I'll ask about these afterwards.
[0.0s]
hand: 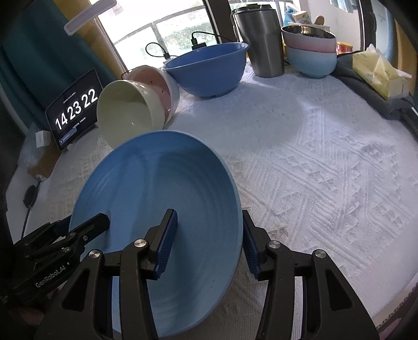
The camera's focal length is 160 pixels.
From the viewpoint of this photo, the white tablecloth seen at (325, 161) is 13.6 centimeters away.
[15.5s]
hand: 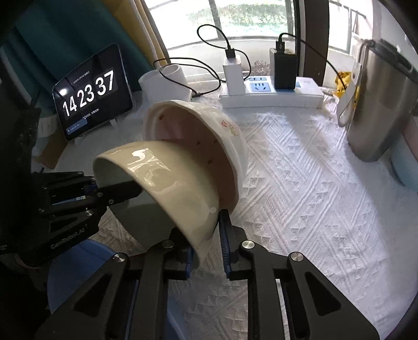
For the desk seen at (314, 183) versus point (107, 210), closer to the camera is the desk seen at (314, 183).
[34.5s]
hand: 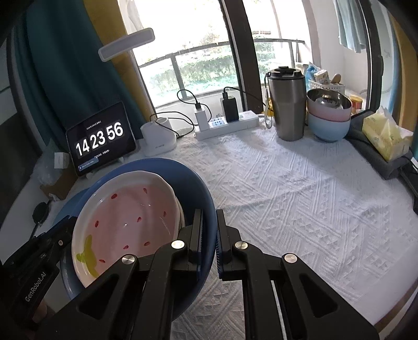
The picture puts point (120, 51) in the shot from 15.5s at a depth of 23.8 centimeters.
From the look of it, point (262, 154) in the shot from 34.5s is 33.0 centimeters from the camera.
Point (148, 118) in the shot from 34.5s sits 48.5 centimeters from the camera.
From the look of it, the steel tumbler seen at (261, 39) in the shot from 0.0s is 21.4 centimeters from the camera.
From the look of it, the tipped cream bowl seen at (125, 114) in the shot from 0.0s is 24.6 centimeters from the camera.
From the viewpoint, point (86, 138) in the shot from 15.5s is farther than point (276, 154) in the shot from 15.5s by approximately 13.0 centimeters.
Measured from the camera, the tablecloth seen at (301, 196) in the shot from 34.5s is 22.4 centimeters away.
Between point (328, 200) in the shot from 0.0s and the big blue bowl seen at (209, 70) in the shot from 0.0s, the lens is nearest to point (328, 200) in the shot from 0.0s.
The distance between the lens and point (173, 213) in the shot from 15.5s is 7.4 centimeters.
